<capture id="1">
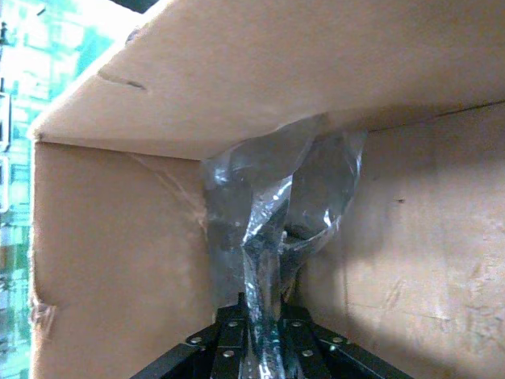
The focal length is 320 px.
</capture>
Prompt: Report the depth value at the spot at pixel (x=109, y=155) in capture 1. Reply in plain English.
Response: 22.6 centimetres from the camera.

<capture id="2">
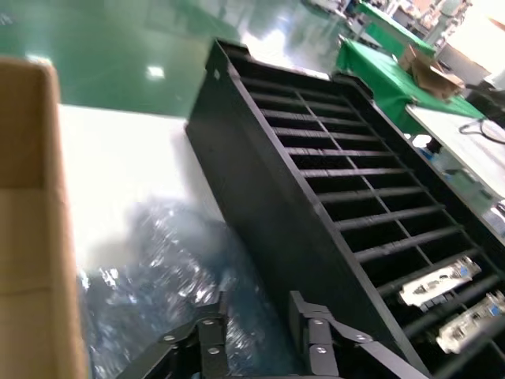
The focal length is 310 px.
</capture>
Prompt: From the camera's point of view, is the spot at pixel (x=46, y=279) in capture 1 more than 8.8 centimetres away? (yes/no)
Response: Yes

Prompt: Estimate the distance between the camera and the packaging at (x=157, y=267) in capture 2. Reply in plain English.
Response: That's 31.9 centimetres.

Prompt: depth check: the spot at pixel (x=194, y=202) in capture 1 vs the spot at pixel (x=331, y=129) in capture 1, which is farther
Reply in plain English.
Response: The spot at pixel (x=194, y=202) in capture 1 sits farther back.

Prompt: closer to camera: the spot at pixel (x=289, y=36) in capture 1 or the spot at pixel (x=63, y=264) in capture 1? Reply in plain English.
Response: Pretty sure it's the spot at pixel (x=289, y=36) in capture 1.

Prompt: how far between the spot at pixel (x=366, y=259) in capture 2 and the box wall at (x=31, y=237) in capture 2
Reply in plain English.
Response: 34.1 centimetres or so.

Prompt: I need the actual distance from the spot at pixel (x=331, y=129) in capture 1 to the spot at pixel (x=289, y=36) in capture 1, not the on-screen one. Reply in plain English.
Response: They're about 10.9 centimetres apart.

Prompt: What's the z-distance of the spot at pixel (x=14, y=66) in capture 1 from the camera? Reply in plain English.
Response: Close to 393.4 centimetres.

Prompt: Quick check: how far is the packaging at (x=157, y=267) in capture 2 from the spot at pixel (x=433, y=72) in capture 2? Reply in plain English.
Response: roughly 190.5 centimetres

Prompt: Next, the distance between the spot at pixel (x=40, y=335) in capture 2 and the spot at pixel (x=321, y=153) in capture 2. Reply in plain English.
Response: It's about 36.5 centimetres.

